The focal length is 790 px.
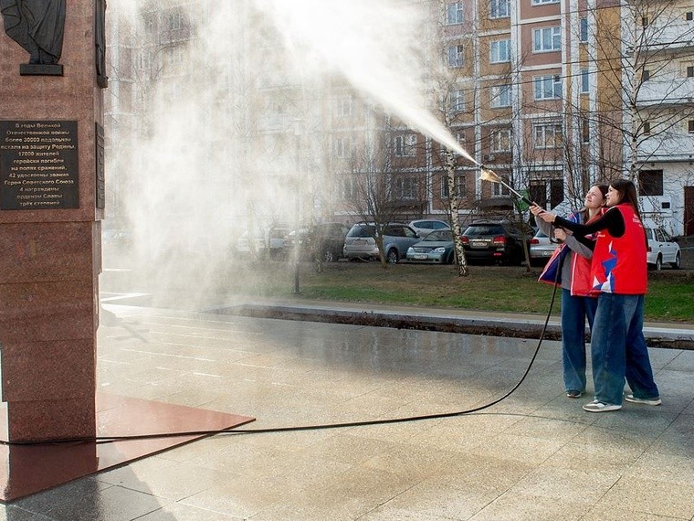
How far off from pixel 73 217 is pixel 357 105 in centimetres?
2047

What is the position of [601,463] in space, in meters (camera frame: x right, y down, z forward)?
(1.54, 1.23, 4.80)

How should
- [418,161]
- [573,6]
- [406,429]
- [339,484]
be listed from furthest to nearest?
1. [573,6]
2. [418,161]
3. [406,429]
4. [339,484]

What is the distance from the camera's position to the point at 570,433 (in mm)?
5495

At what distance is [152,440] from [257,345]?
164 inches

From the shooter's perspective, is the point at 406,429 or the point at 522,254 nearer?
the point at 406,429

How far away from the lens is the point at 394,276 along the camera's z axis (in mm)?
19699

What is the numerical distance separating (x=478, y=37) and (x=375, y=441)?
16.7m

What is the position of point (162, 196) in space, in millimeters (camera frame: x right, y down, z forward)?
(-5459, -1885, 23350)

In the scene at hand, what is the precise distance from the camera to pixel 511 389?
6908mm

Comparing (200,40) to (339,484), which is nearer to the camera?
(339,484)

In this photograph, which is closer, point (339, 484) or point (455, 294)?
point (339, 484)

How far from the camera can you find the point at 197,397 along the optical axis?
6.86 m

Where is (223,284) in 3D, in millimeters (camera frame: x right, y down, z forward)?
(-2864, 558, 18259)

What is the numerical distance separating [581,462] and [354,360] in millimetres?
3992

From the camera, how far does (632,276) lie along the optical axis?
19.6 ft

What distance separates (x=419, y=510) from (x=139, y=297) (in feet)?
40.9

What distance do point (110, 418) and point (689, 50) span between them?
3506cm

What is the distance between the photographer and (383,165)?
74.6ft

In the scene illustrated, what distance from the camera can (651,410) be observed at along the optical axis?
612 centimetres

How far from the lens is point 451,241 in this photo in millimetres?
25579

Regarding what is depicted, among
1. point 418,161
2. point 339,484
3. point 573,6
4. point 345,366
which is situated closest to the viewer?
point 339,484

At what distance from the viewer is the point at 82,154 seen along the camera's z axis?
5297mm
